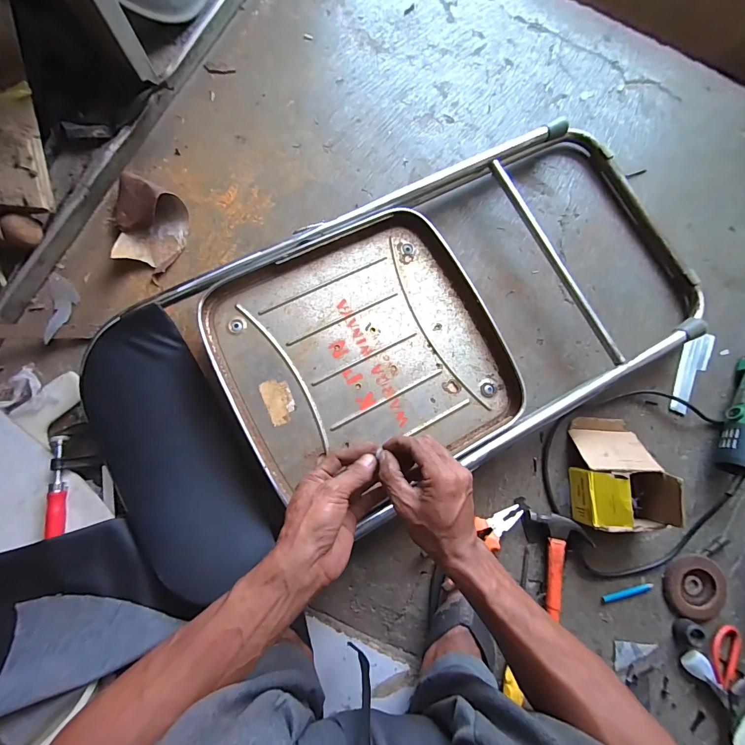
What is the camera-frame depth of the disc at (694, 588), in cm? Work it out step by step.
Edge pixels: (696, 554), (696, 623)
Actual size parallel to the image plane ≈ 10.7 cm
Size in pixels = 623 − 554 = 69 px
Focal length ≈ 370 px
Depth = focal length × actual size / size in pixels = 370 × 10.7 / 69 = 57.4 cm
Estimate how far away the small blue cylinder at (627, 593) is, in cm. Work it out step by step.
Edge pixels: (601, 601), (653, 586)
Actual size parallel to the image plane ≈ 8.4 cm
Size in pixels = √((653 − 601)² + (601 − 586)²) = 54 px
Depth = focal length × actual size / size in pixels = 370 × 8.4 / 54 = 57.6 cm
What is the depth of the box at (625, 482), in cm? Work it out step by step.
Edge pixels: (568, 480), (682, 481)
Actual size parallel to the image plane ≈ 17.1 cm
Size in pixels = √((682 − 568)² + (481 − 480)²) = 114 px
Depth = focal length × actual size / size in pixels = 370 × 17.1 / 114 = 55.5 cm
